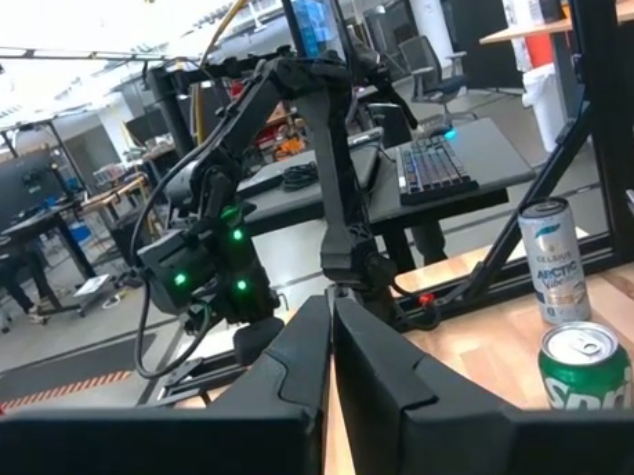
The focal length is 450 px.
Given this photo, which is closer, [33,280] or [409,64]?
[33,280]

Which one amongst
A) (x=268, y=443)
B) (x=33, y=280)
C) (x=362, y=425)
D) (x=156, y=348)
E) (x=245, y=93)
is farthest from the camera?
(x=33, y=280)

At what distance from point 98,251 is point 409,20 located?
4.142 meters

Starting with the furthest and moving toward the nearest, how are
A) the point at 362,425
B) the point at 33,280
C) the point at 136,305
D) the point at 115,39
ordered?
the point at 115,39 → the point at 33,280 → the point at 136,305 → the point at 362,425

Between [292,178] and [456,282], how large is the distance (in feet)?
2.329

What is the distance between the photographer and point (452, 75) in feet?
16.617

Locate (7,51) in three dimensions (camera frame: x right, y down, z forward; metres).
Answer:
(-2.628, -1.579, 3.607)

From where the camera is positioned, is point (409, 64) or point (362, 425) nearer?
point (362, 425)

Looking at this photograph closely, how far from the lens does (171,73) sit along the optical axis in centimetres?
105.1

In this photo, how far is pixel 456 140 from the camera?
1.247m

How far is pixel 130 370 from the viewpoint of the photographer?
2654 mm

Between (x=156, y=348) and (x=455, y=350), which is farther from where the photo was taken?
(x=156, y=348)

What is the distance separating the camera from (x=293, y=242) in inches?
142.55

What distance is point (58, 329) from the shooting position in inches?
146.32

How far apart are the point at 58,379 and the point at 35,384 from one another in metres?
0.191

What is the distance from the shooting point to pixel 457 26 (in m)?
4.902

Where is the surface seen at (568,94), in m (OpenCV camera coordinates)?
(1.708, -0.976, 3.136)

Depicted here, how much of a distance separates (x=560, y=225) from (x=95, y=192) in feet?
15.736

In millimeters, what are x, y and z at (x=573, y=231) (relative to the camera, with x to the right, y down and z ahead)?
(301, -7, 542)

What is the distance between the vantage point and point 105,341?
3161 mm

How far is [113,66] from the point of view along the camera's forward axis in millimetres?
4652

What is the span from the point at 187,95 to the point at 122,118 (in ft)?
14.355
